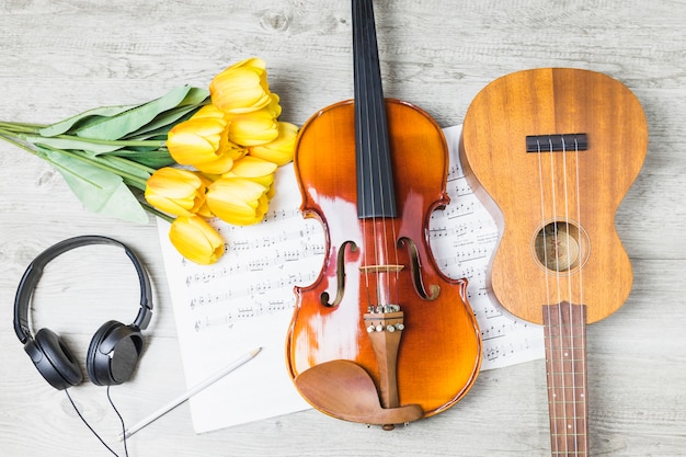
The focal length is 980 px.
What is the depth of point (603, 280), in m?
1.032
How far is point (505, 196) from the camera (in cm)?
103.6
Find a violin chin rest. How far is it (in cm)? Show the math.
Position in the image: (350, 395)
Endpoints: (298, 375), (421, 418)
Size in pixels = √((421 − 298)² + (418 − 375)²) = 130 px
Physical size ≈ 13.3 cm
Distance from the camera = focal length × physical size ÷ size in pixels = 980 × 13.3 ÷ 130 = 100.3 cm
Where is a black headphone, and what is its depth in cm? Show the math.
Position in the image: (105, 340)
Endpoints: (37, 256), (117, 383)
Size in pixels = √((117 − 37)² + (383 − 256)²) = 150 px
Physical size ≈ 16.1 cm
Distance from the camera = focal length × physical size ÷ size in pixels = 980 × 16.1 ÷ 150 = 105.2 cm
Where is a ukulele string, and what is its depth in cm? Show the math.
Position in the image: (569, 289)
Endpoints: (562, 138), (575, 452)
Size in pixels = √((575 − 562)² + (452 − 138)²) = 314 px
Physical size ≈ 32.9 cm
Distance from the camera = focal length × physical size ÷ size in pixels = 980 × 32.9 ÷ 314 = 102.7 cm
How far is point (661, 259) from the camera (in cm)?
110.8
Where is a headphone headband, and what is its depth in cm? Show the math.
Position in the image: (54, 253)
Endpoints: (16, 290), (147, 274)
Size in pixels = √((147 − 16)² + (290 − 274)²) = 132 px
Physical size ≈ 14.3 cm
Distance from the camera = focal length × physical size ÷ size in pixels = 980 × 14.3 ÷ 132 = 106.2 cm
